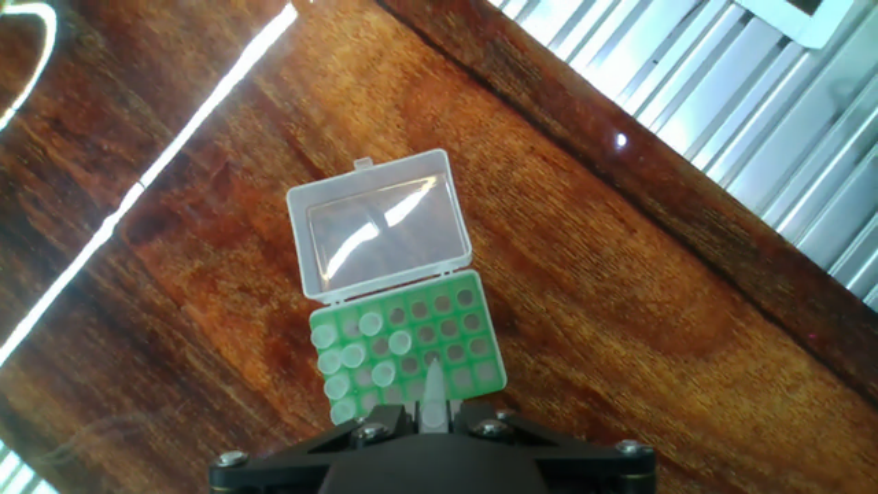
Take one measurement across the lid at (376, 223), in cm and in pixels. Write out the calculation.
Actual size: about 12.6 cm
Edge pixels: (297, 244), (457, 202)
Size in pixels = sqrt((457 - 297)^2 + (244 - 202)^2) = 165 px
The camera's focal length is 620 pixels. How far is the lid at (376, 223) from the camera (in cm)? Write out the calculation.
Depth = focal length * actual size / size in pixels = 620 * 12.6 / 165 = 47.3 cm
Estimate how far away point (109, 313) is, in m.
0.583
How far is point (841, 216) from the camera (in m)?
0.557
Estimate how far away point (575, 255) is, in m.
0.564
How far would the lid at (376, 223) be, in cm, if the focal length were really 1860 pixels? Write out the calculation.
Depth = focal length * actual size / size in pixels = 1860 * 12.6 / 165 = 142.0 cm
